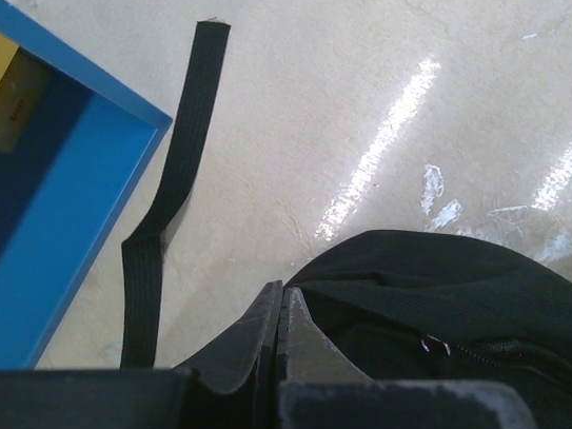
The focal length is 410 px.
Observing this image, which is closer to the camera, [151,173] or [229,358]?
[229,358]

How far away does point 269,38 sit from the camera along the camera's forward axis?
29.4 centimetres

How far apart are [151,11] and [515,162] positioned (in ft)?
0.916

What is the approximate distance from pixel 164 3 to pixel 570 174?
1.002 feet

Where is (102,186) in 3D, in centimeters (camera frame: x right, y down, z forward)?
(-12.8, -2.0, 29.3)

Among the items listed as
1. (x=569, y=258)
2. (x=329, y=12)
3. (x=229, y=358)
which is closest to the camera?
(x=229, y=358)

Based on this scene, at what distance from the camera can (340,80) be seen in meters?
0.283

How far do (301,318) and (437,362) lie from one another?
0.144 metres

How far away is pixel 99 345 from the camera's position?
0.297 metres

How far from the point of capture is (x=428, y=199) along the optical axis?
267 mm

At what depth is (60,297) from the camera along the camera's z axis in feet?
0.962

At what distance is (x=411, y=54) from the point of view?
276 mm

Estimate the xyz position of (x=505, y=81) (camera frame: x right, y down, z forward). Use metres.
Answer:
(0.144, -0.087, 0.264)

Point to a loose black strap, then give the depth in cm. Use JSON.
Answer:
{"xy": [190, 130], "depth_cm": 29.7}

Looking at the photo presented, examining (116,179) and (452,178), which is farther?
(116,179)

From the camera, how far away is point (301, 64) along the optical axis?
288mm

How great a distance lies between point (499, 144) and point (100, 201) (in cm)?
27.3

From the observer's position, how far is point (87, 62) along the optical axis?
0.678 ft
